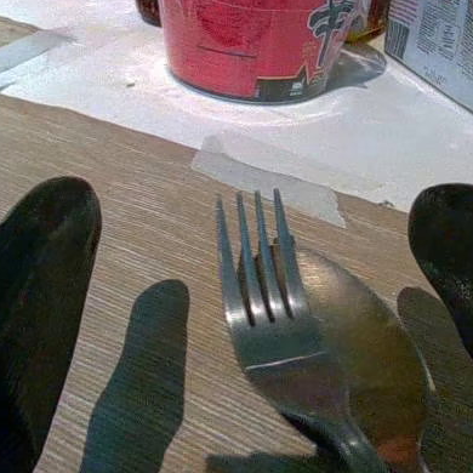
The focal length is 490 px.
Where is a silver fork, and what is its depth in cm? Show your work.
Pixel: (285, 358)
Edge pixels: (238, 360), (319, 328)
Apparent size = sqrt((319 - 238)^2 + (360 - 328)^2) = 87 px
Actual size ≈ 2.3 cm
Depth = focal length * actual size / apparent size = 490 * 2.3 / 87 = 13.0 cm
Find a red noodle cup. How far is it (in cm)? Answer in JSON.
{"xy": [258, 9], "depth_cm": 23.3}
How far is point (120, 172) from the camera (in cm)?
19.8
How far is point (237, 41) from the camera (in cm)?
24.6
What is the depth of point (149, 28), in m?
0.365
